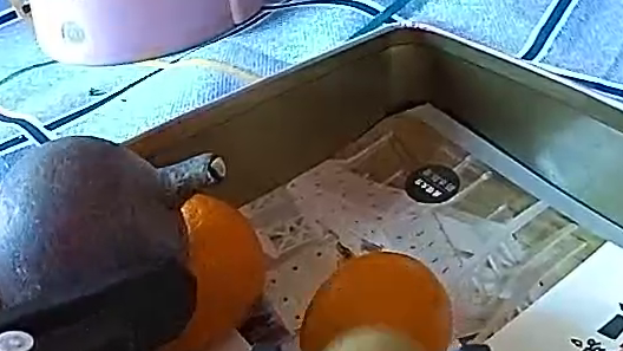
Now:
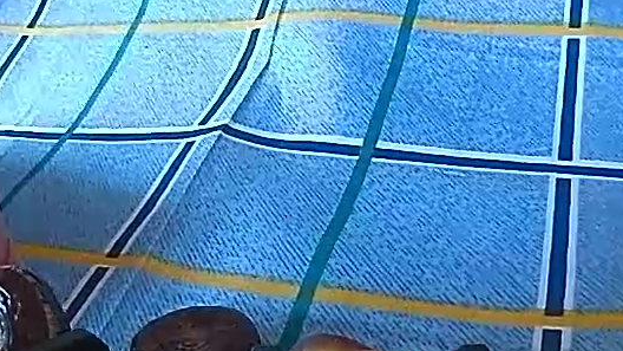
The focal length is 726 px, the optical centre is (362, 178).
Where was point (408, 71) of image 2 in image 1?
out of view
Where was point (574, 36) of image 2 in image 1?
out of view
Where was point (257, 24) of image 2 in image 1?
out of view
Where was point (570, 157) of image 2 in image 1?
out of view
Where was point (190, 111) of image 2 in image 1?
out of view
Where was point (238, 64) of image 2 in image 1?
out of view
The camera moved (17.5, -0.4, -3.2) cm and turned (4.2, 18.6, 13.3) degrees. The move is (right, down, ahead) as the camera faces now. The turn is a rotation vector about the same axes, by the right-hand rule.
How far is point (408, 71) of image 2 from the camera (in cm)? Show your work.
In image 1: out of view, so can't triangulate
Depth by eye ≈ 31.6 cm
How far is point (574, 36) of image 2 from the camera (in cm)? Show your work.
In image 1: out of view, so can't triangulate
Depth by eye ≈ 31.0 cm
